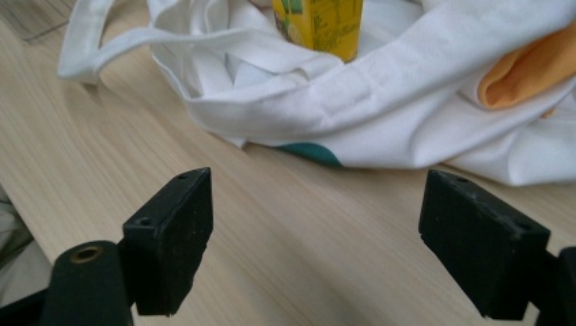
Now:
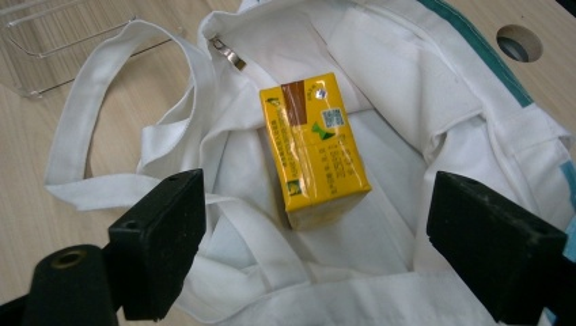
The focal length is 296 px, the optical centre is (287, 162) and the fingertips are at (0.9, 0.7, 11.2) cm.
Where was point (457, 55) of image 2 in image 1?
out of view
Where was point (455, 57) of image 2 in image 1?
out of view
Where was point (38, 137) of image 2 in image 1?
[45, 69]
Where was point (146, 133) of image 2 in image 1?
out of view
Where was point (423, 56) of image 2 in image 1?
out of view
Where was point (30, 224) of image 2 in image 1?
[47, 131]
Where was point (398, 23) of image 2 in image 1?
out of view
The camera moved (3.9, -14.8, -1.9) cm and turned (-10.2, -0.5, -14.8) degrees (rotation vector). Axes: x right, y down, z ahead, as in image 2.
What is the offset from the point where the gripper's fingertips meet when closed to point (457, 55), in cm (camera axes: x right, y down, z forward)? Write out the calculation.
Match in image 1: out of view, so can't triangulate
Estimated depth: about 22.5 cm
Right of the camera: about 13.0 cm
Down from the camera: about -8.3 cm
Offset = (right, down, depth) - fingertips = (13.0, -8.3, 22.5) - (0.9, 0.7, 11.2) = (12.1, -9.0, 11.3) cm
If I closed now, would that point be between the fingertips? no
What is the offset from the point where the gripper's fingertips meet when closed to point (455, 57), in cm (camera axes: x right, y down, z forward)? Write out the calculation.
Match in image 1: out of view, so can't triangulate
Estimated depth: about 22.7 cm
Right of the camera = (x - centre x) * depth / focal length = (455 - 287) * 22.7 / 296 = 12.9 cm
Down from the camera = (y - centre y) * depth / focal length = (57 - 162) * 22.7 / 296 = -8.1 cm
Offset = (right, down, depth) - fingertips = (12.9, -8.1, 22.7) - (0.9, 0.7, 11.2) = (12.0, -8.8, 11.5) cm
If I closed now, would that point be between the fingertips? no
